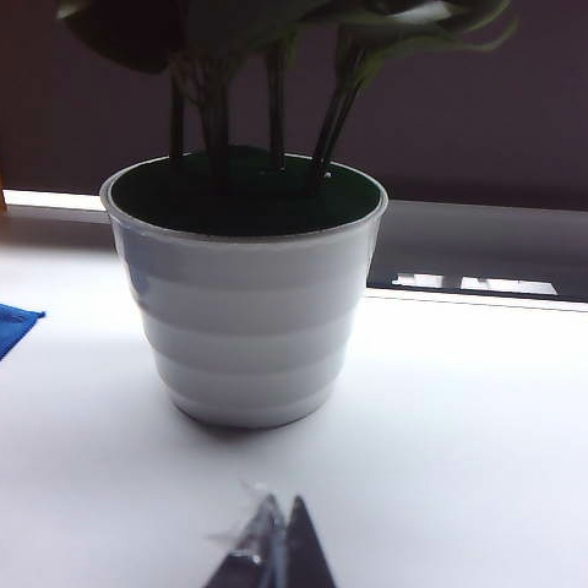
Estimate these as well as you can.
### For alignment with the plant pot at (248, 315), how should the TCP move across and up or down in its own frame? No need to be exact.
4 cm left, then 7 cm down

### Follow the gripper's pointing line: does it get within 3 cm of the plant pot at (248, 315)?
no

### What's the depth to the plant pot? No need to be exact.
28 cm

